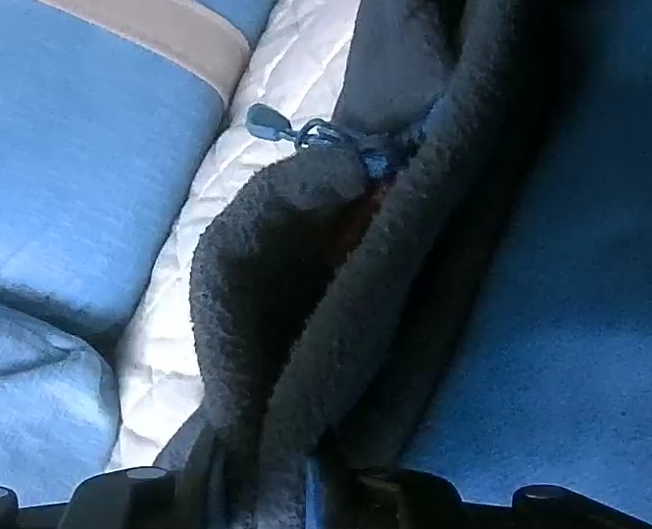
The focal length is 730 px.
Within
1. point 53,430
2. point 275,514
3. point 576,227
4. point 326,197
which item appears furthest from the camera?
point 53,430

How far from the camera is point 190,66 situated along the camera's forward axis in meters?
0.411

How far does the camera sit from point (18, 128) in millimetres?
371

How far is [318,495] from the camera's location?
0.103 meters

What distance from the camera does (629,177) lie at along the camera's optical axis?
0.173 metres

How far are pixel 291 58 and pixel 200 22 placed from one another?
0.205 ft

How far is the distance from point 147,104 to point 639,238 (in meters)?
0.306

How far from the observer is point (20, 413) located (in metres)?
0.347

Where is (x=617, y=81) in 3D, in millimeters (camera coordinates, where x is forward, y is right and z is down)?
(186, 81, -50)

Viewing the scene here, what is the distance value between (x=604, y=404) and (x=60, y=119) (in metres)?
0.327

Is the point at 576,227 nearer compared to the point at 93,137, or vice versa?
the point at 576,227

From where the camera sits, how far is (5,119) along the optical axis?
1.209ft

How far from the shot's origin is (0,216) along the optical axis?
1.216ft

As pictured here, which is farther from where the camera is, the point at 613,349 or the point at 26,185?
the point at 26,185

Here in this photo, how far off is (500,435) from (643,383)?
0.131ft

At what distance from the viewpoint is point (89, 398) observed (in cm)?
36.7

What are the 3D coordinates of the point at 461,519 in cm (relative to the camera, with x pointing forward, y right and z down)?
(8.8, 1.7, 3.2)

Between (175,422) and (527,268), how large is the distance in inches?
7.95

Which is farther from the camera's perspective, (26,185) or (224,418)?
(26,185)

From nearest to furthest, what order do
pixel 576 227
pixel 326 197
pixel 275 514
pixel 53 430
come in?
pixel 275 514
pixel 326 197
pixel 576 227
pixel 53 430

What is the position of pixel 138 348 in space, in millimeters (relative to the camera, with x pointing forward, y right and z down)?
(383, -101, 45)

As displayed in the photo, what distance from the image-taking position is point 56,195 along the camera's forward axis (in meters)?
0.380

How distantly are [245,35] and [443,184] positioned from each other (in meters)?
0.326
